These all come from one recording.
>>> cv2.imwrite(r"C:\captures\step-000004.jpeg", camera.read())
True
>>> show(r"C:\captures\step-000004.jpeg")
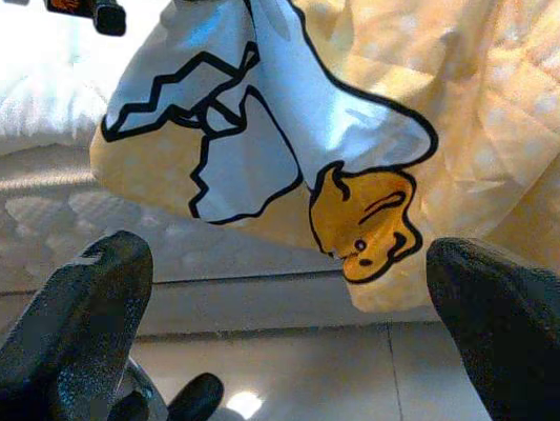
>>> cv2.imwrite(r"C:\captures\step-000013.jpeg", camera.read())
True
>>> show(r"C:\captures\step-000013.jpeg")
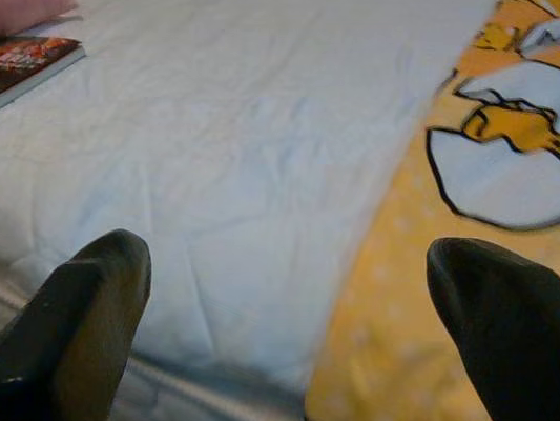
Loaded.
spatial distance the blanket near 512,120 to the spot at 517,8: 0.377 m
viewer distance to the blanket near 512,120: 0.393 m
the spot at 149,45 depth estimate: 0.608 m
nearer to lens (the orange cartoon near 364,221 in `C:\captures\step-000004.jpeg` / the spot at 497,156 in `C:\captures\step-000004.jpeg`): The spot at 497,156 in `C:\captures\step-000004.jpeg`
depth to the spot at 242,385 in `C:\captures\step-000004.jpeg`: 0.748 m
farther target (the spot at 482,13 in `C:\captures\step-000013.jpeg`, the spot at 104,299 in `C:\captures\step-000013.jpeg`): The spot at 482,13 in `C:\captures\step-000013.jpeg`
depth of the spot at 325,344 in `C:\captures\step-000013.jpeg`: 0.272 m
